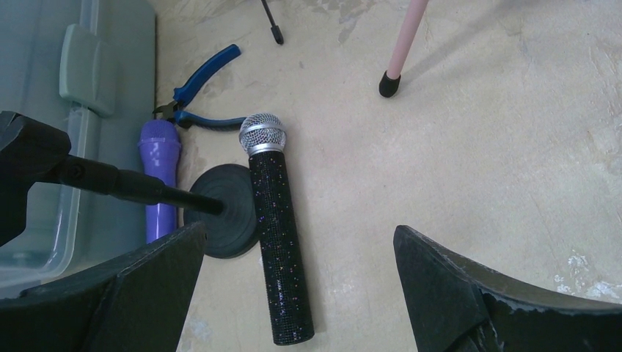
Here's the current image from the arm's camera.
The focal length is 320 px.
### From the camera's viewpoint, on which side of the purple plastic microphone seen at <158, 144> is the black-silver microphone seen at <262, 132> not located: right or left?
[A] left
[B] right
A

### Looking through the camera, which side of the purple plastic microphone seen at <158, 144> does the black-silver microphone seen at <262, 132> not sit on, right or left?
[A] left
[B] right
A

